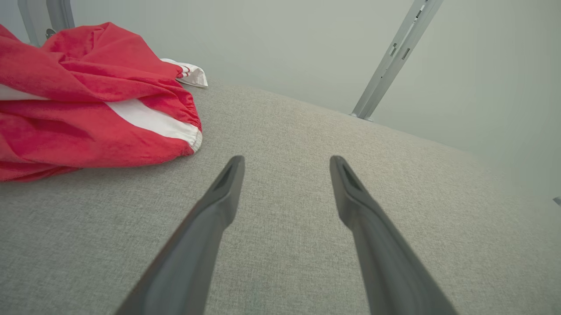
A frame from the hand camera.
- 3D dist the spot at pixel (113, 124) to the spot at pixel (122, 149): 2.6 cm.
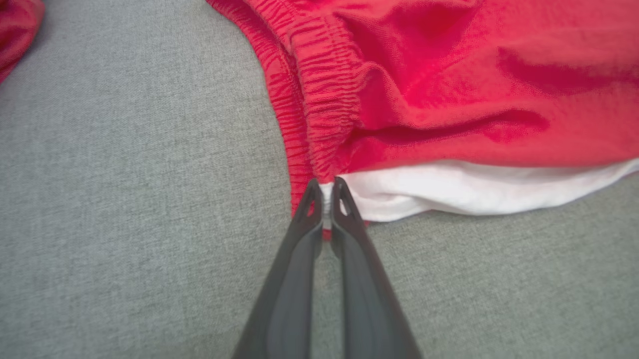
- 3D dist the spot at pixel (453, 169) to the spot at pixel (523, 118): 4.5 cm.
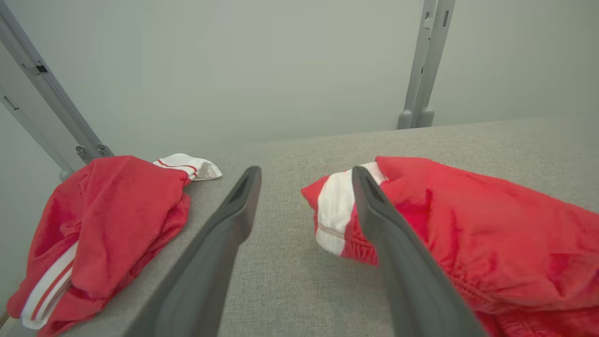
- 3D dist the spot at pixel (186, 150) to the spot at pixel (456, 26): 85.3 cm.
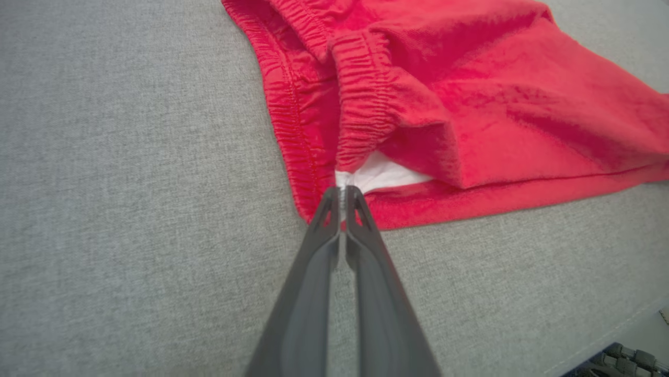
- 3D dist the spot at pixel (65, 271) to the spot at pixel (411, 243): 16.3 cm.
